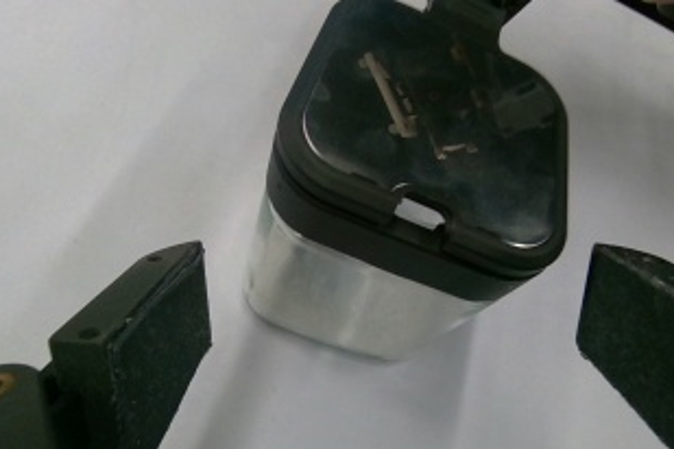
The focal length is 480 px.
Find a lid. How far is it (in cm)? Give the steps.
Location: (422, 120)
Edge pixels: (304, 66), (563, 196)
Apparent span = sqrt((563 - 304)**2 + (196 - 66)**2) = 290 px
True span ~ 7.3 cm
Depth = focal length * true span / apparent span = 480 * 7.3 / 290 = 12.1 cm
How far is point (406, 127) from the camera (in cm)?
11.5
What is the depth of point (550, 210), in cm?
11.7
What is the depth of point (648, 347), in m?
0.076
